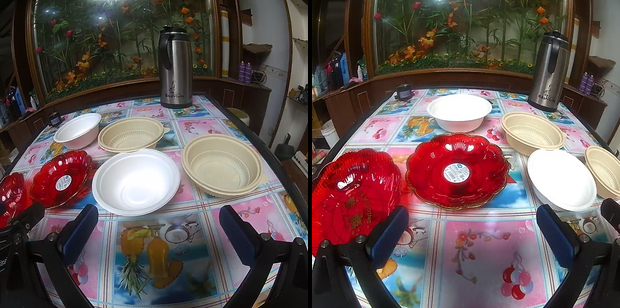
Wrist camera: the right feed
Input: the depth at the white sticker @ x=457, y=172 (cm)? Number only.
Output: 25.7
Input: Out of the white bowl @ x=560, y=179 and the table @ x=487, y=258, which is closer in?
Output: table
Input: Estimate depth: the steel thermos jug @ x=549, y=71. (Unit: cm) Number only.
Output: 38.1
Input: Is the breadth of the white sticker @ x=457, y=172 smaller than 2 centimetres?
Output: no
